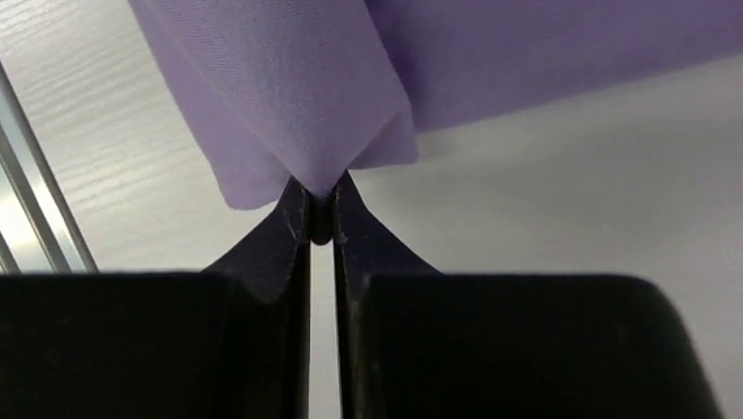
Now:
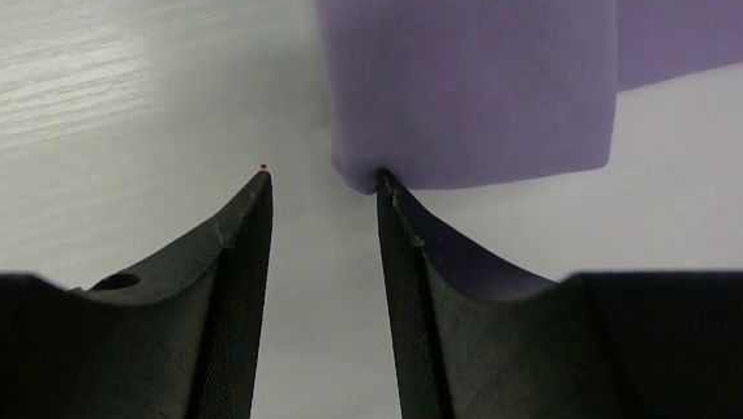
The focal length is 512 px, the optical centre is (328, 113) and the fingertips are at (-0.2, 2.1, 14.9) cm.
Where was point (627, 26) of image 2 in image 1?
[599, 7]
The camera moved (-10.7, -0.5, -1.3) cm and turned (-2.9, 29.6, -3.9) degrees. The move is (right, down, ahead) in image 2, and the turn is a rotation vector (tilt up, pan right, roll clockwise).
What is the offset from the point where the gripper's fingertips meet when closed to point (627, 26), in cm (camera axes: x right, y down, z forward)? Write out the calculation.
Match in image 1: (599, 7)
Lens distortion: small
Without the rotation = (599, 7) rotated by (2.9, -29.6, 3.9) degrees = (320, 2)
Shift in x = 320 - 627 = -307 px
Pixels from centre = 320 - 328 = -8 px
Depth = (focal length · move right - pixels from centre · move ahead) / shift = (512 · (-10.7) - (-8) · (-1.3)) / (-307) = (-5478.4 - 10.4) / (-307) = -5488.8 / (-307) = 17.9 cm
Right of the camera ≈ 10.6 cm
Down from the camera ≈ -3.1 cm
From the fingertips = (right, down, depth) - fingertips = (10.6, -3.1, 17.9) - (-0.2, 2.1, 14.9) = (10.8, -5.2, 3.0) cm
Would closing now pinch that exact spot? no
